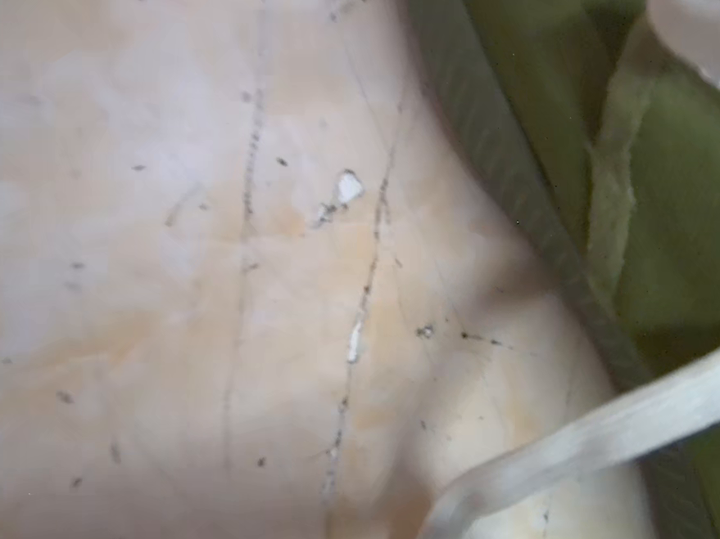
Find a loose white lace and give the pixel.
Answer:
[486, 500]

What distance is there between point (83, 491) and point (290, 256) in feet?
0.190

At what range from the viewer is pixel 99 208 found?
4.72 inches

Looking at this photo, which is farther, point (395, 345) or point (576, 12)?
point (395, 345)

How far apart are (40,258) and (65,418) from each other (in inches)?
1.15

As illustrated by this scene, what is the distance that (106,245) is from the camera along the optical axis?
11.8 cm

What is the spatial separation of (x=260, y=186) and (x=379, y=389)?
0.049 m

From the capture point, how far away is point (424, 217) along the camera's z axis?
132 mm

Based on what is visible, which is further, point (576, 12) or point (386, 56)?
point (386, 56)

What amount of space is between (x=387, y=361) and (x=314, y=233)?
3.1 centimetres

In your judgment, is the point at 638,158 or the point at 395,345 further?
the point at 395,345

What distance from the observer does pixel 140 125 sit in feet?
0.411

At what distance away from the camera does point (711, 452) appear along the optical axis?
86 mm

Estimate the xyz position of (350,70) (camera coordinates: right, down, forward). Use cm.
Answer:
(-0.1, -4.3, 13.7)

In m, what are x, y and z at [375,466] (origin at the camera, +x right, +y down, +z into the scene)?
(0.004, 0.040, 0.117)

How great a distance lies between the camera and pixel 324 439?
11.6cm

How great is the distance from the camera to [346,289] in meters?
0.125

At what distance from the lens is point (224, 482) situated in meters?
0.112
